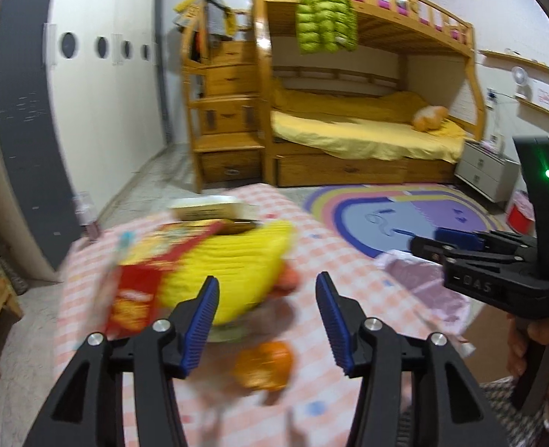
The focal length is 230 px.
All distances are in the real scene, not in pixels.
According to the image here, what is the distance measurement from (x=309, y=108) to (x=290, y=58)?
75.8cm

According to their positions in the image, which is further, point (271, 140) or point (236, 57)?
point (236, 57)

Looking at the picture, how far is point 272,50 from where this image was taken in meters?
2.042

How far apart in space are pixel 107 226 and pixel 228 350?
52.10 inches

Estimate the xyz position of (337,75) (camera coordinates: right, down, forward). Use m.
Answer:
(0.748, -1.716, 2.243)

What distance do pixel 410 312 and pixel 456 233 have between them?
0.107 meters

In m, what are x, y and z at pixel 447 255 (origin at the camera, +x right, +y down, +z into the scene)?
(0.124, 0.022, 0.132)

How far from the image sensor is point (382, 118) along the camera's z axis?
204.6 cm

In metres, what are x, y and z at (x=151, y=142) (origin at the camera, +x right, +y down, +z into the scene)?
(-1.143, -0.762, 1.866)

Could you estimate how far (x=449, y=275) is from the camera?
0.114 meters

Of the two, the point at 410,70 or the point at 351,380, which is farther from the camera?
the point at 410,70

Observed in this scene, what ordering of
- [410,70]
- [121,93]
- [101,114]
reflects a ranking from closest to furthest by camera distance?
[101,114] < [121,93] < [410,70]

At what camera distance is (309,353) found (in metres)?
0.197

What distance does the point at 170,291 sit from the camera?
15.2 cm

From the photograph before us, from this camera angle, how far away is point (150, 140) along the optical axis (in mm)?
1852

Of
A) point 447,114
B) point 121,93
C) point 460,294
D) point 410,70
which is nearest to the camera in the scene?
point 460,294

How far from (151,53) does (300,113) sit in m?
1.589

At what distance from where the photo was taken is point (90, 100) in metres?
0.911

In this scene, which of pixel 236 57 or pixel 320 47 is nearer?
pixel 320 47

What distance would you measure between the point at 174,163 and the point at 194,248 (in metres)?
2.014

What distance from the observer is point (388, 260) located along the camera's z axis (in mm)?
507

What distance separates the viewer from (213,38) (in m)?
1.543

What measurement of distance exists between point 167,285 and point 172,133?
2.731 metres
